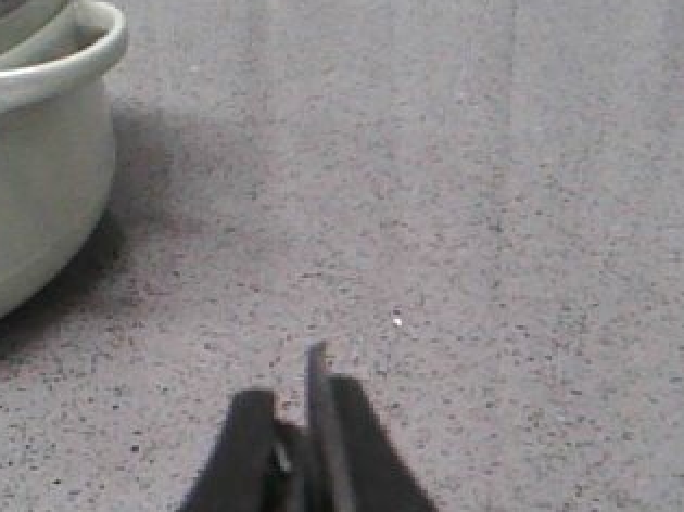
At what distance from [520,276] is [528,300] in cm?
1.7

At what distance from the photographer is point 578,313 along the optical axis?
43.7 centimetres

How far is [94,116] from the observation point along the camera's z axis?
425mm

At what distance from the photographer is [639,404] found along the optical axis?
39.4 centimetres

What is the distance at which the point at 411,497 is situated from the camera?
0.298 ft

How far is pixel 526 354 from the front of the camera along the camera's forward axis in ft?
1.37

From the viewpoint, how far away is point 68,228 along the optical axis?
422mm

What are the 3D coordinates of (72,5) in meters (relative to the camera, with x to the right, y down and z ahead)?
(-0.104, -0.097, 0.403)

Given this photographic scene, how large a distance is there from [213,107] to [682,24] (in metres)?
0.30

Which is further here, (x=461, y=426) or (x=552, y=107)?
(x=552, y=107)

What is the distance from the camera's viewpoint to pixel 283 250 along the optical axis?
47.6cm

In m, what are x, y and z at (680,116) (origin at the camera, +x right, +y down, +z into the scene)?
(0.177, -0.074, 0.569)

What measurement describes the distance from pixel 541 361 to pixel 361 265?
3.59 inches

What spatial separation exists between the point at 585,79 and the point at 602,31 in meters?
0.07

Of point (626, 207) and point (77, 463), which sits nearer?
point (77, 463)

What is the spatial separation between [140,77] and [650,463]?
38.0 cm

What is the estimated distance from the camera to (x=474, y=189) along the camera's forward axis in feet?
1.68

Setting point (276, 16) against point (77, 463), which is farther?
point (276, 16)

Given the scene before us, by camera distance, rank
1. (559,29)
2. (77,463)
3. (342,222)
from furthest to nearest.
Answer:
(559,29) → (342,222) → (77,463)

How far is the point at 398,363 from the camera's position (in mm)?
413

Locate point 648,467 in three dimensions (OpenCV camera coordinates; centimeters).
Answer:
(10.1, 7.0, 37.0)

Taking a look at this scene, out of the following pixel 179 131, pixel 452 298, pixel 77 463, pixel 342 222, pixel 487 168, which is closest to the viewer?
pixel 77 463

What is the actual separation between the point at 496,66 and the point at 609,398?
27.8 cm
